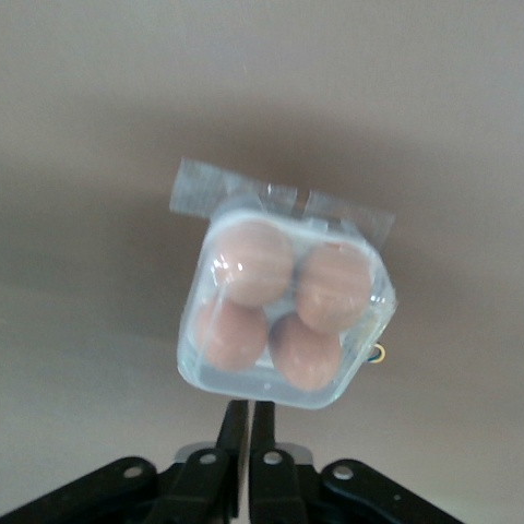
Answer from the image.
The width of the egg at [307, 355] is 4 centimeters.
